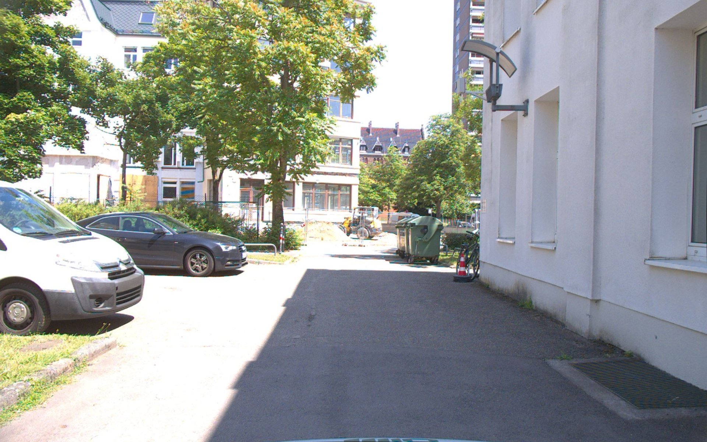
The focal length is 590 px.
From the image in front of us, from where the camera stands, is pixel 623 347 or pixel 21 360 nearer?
pixel 21 360

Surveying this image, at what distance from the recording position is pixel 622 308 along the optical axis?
6.73 m

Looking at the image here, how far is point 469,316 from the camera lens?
875 cm

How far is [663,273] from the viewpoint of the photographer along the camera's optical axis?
588 centimetres

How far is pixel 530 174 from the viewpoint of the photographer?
995 cm

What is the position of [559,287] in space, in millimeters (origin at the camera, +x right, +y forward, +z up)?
(2914, 8677, -974)

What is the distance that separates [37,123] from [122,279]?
1625 centimetres

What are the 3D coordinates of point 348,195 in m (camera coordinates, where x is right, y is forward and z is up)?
(-1.01, 56.63, 2.03)

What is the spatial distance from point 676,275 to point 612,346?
143 cm

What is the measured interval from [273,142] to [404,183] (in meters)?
44.8

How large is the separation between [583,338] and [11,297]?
6807 mm

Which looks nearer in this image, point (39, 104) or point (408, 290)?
point (408, 290)

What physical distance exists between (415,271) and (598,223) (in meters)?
8.71

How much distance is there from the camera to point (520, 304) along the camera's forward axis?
33.0 ft

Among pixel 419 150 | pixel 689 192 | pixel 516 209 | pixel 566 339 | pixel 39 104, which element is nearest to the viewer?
pixel 689 192

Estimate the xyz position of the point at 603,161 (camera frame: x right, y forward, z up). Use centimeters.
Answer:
(294, 718, 64)

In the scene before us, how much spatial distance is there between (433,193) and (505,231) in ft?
184

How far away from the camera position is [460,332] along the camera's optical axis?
7.65 m

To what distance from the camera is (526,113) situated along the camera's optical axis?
33.4 ft

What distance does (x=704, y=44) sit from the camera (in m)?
6.03

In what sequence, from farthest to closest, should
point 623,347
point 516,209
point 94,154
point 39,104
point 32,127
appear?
point 94,154 → point 39,104 → point 32,127 → point 516,209 → point 623,347

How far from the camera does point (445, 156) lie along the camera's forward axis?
2567 inches
